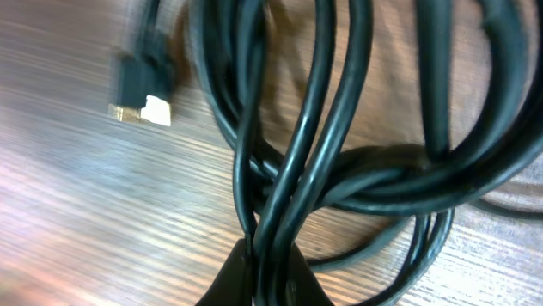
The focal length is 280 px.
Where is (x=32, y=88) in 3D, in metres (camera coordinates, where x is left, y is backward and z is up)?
(0.129, -0.147, 0.035)

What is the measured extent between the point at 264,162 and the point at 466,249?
4.05 inches

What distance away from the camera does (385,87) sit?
4.44 inches

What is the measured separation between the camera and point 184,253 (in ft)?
0.538

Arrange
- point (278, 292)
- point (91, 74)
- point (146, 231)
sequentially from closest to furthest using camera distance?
point (278, 292) < point (91, 74) < point (146, 231)

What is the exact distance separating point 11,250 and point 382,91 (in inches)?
10.40

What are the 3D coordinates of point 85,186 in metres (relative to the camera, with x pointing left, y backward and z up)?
(0.110, -0.163, -0.020)

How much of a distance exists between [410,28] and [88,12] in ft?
0.462

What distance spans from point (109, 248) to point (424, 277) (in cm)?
18.3

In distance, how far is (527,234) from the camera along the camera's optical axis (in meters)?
0.121

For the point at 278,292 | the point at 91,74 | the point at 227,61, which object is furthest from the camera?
the point at 91,74

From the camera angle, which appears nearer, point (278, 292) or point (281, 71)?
point (278, 292)

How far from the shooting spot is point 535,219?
11.8 cm

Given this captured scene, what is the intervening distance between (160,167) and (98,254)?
0.284 ft

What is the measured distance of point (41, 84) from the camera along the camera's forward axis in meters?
0.145

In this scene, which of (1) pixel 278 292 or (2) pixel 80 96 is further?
(2) pixel 80 96

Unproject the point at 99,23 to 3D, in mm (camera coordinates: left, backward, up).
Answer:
(80, -128, 60)

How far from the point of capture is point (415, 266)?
0.130 meters

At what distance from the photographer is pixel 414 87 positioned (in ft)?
0.363

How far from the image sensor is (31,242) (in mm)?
190

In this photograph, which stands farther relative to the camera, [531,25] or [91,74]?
[91,74]

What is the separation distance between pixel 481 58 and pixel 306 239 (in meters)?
0.108

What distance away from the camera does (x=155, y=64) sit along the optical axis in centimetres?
11.8
